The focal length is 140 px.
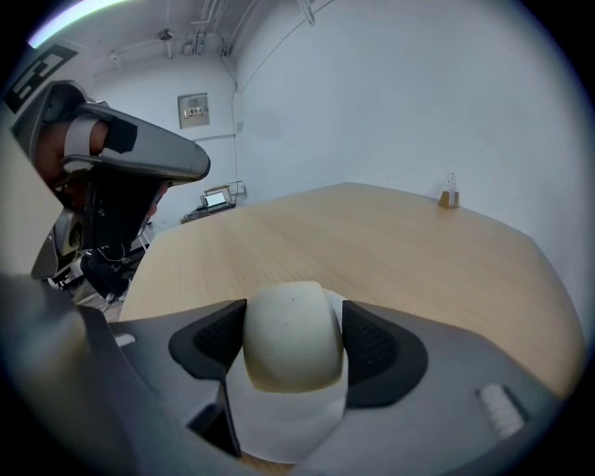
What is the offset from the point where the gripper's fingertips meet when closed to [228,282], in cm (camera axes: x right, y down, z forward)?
(-8.9, 1.3, 7.5)

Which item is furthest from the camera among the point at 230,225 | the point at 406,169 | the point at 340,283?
the point at 406,169

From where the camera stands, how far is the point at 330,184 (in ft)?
2.93

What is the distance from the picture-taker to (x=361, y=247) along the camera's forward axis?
228 millimetres

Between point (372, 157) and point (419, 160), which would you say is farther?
point (372, 157)

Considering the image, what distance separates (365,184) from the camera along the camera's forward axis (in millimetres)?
693

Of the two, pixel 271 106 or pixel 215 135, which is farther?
pixel 215 135

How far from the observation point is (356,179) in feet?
2.42

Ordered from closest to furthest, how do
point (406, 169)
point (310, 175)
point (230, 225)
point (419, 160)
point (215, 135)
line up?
point (230, 225) < point (419, 160) < point (406, 169) < point (310, 175) < point (215, 135)

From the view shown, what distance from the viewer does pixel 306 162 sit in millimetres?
989

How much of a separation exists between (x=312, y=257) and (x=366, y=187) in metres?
0.59

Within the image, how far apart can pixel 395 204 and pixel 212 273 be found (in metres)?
0.52

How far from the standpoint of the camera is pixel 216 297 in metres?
0.16

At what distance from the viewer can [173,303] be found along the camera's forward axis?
0.14 metres

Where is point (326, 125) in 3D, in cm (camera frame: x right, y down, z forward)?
(18.8, -68.8, 73.5)

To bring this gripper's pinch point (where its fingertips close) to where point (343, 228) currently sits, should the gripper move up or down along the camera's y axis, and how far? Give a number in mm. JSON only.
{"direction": "up", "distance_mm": 69}

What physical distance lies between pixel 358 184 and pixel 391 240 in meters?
0.57

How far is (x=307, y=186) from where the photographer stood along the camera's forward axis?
1.07 meters

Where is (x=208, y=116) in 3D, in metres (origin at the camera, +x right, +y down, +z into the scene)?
(-1.221, -1.653, 1.415)

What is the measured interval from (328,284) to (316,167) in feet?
3.10

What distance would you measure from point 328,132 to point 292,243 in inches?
33.09

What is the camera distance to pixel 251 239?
0.28 meters

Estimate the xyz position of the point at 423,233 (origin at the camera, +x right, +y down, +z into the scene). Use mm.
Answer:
(271, -4, 241)

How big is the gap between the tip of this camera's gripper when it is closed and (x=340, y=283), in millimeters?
87

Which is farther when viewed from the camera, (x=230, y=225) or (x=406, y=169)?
(x=406, y=169)

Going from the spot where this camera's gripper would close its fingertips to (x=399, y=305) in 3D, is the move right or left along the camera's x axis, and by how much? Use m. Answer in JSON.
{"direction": "right", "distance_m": 0.121}

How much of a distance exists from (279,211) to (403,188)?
591 millimetres
